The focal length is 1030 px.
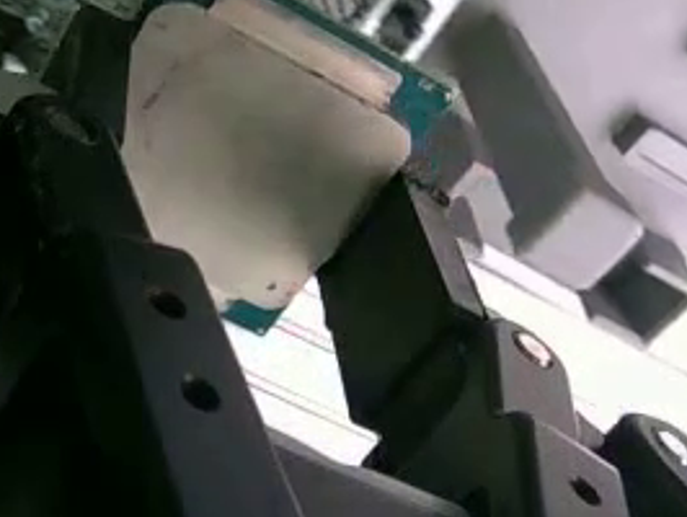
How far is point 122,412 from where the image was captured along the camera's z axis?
76 millimetres

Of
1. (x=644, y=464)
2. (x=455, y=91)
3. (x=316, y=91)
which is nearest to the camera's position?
(x=644, y=464)

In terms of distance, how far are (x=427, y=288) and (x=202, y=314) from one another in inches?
2.15

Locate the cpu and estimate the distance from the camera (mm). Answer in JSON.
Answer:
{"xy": [262, 158], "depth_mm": 150}

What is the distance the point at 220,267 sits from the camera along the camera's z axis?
16.1 cm

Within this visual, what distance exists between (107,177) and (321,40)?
0.158 feet

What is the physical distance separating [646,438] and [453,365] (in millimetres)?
23

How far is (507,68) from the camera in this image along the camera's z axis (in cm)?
39.3

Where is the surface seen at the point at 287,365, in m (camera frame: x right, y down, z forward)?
(-0.029, 0.054, 0.527)

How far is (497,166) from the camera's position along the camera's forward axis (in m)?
0.362

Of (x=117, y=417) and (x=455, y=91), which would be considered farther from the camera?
(x=455, y=91)

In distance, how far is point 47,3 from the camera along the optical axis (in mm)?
383

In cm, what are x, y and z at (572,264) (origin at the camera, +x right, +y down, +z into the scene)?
(6.7, 0.1, 32.1)

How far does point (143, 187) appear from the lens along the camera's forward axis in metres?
0.151

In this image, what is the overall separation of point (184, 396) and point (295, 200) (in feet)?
0.257

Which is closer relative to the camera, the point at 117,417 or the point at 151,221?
the point at 117,417

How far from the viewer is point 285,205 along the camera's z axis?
155mm

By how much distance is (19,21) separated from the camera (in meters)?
0.384
